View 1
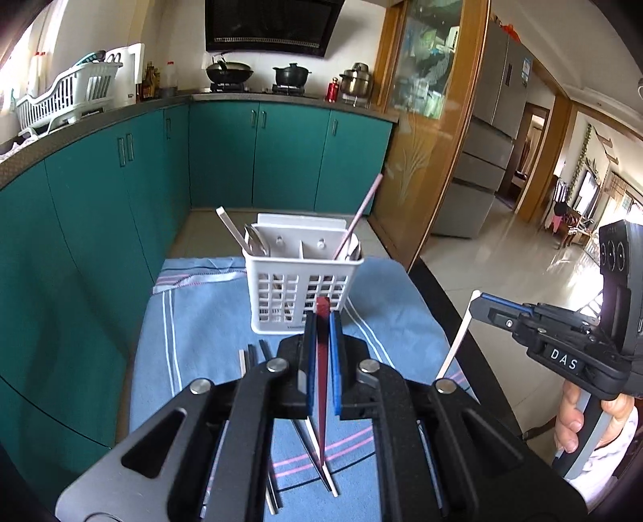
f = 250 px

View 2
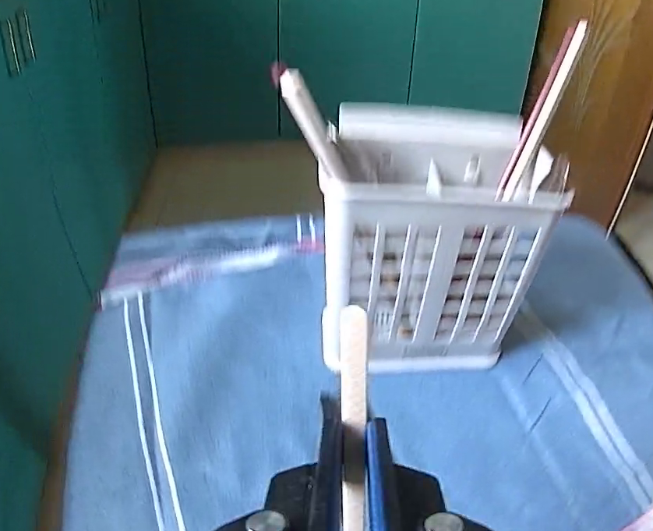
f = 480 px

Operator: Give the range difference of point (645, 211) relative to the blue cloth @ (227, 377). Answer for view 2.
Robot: About 117.4cm.
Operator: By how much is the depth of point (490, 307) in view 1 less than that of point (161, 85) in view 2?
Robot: 126.0cm.
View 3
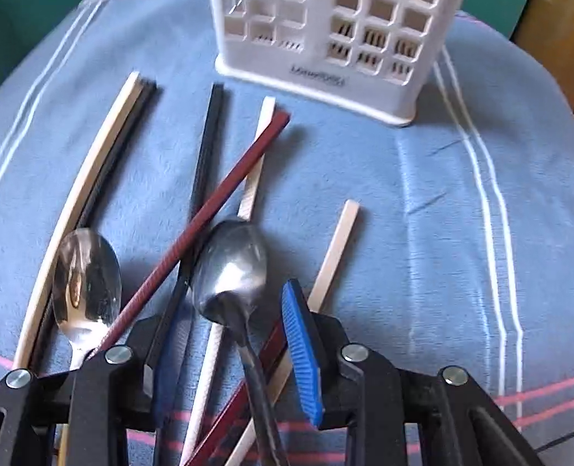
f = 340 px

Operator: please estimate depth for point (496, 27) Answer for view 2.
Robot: About 137.0cm.
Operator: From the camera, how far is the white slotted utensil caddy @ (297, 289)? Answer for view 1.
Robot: About 31.6cm.
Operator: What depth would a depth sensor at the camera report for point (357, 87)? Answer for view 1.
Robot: About 151.7cm.
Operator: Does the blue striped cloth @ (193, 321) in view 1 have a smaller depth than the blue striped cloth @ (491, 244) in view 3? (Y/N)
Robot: N.
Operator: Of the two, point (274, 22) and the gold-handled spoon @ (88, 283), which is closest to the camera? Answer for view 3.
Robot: The gold-handled spoon @ (88, 283).
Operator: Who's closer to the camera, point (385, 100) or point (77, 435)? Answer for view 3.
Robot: Point (77, 435).
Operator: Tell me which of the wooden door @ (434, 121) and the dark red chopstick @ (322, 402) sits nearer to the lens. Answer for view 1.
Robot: The dark red chopstick.
